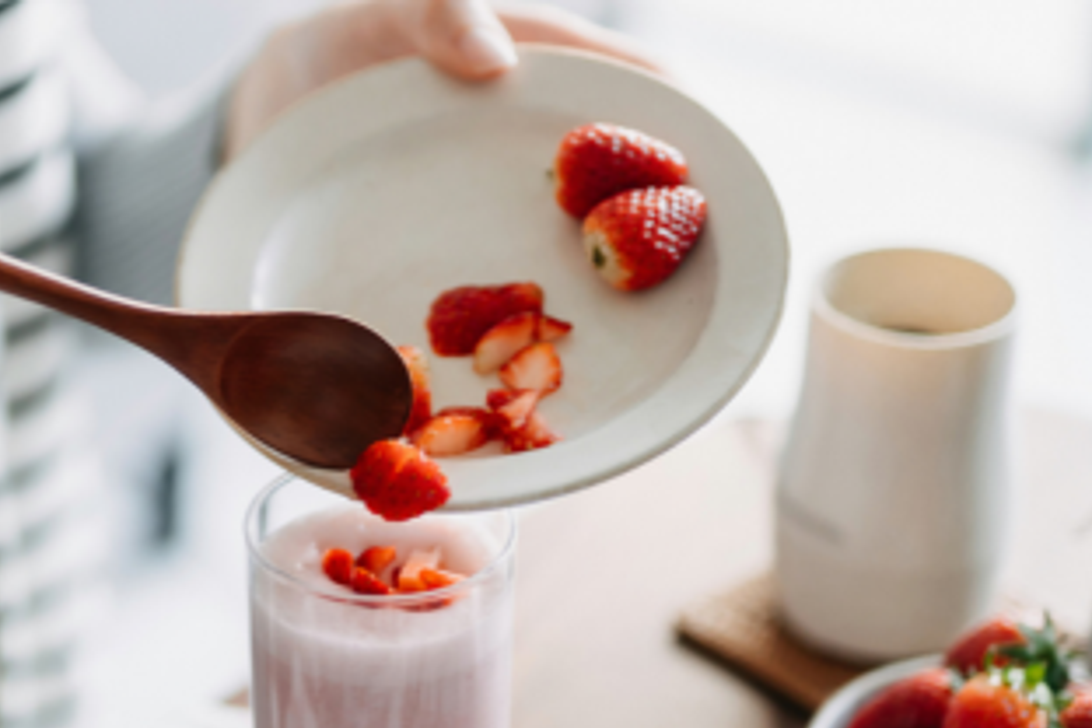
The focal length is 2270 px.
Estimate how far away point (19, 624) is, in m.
1.00
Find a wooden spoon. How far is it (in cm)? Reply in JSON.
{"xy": [222, 355], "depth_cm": 62.0}
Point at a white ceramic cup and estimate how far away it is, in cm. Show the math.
Pixel: (897, 456)
Opposite edges: (869, 659), (925, 250)
Span in pixels = √((925 - 869)² + (659 - 250)²) = 413 px
Actual span ≈ 14.3 cm
Distance from the camera = focal length × actual span / span in pixels = 2270 × 14.3 / 413 = 78.6 cm
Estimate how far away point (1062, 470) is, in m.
0.91
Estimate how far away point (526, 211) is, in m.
0.71
